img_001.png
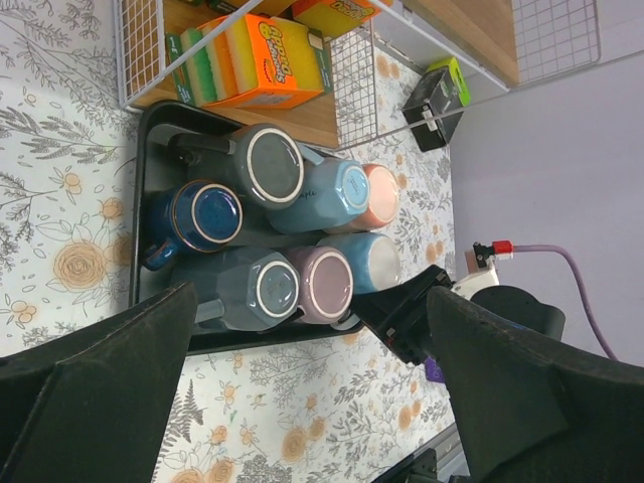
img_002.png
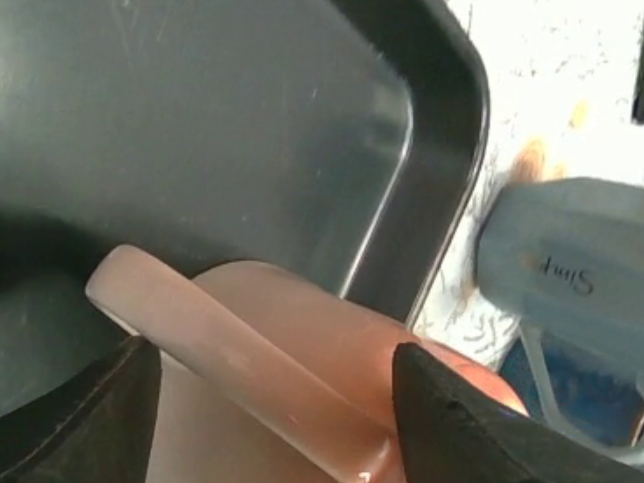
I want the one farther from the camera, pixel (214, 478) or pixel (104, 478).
pixel (214, 478)

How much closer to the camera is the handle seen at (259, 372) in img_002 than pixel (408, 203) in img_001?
57.7 centimetres

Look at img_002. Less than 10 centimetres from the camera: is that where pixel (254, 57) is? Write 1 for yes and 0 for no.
0

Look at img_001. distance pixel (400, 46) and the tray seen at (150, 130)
53.8 centimetres

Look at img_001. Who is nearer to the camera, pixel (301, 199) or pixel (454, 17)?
pixel (454, 17)

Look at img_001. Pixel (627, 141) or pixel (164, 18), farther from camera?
pixel (627, 141)

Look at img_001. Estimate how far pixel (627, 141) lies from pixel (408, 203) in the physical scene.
39.3 centimetres

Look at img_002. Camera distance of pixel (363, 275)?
25.4 centimetres

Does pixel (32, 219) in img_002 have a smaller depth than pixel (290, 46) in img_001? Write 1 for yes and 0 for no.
1

